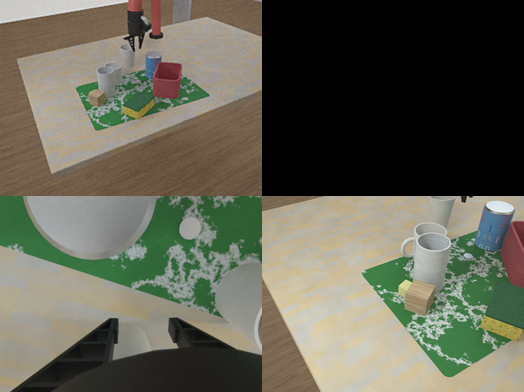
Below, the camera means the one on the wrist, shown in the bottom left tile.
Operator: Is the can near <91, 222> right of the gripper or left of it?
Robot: Left.
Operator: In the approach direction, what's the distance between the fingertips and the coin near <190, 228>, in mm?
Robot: That'd be 112 mm.
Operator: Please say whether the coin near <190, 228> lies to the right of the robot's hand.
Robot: yes
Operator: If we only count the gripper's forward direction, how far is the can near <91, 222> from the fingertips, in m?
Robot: 0.006 m from the fingertips.
